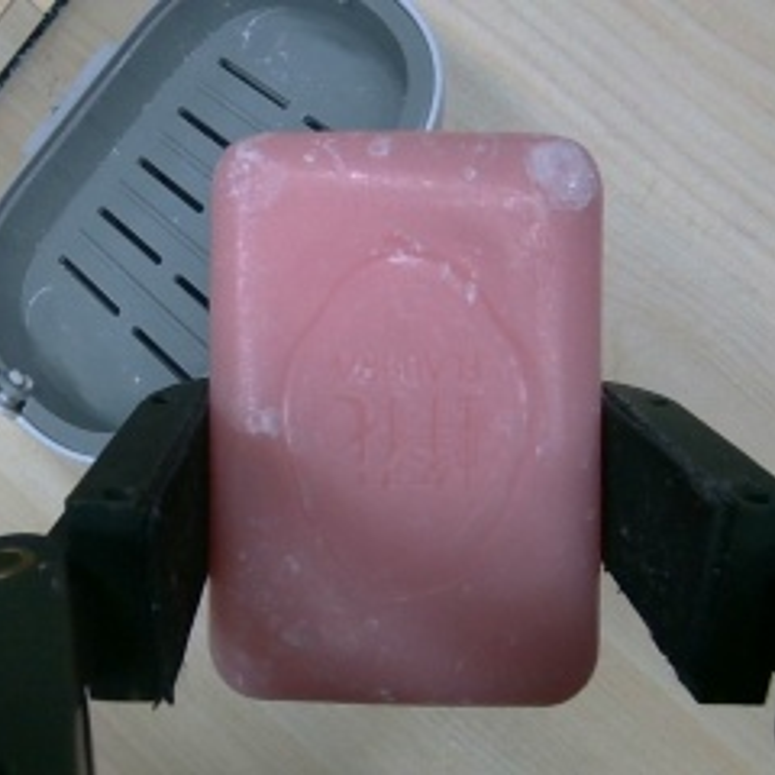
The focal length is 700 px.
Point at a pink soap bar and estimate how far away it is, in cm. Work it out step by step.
Location: (405, 295)
Edge pixels: (405, 134), (405, 702)
Size in pixels = 702 - 134 = 568 px
Real size ≈ 7.1 cm
Depth = focal length · real size / size in pixels = 700 · 7.1 / 568 = 8.8 cm
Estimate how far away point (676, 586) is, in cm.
7.6
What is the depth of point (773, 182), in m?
0.194
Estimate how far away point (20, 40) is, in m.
0.212
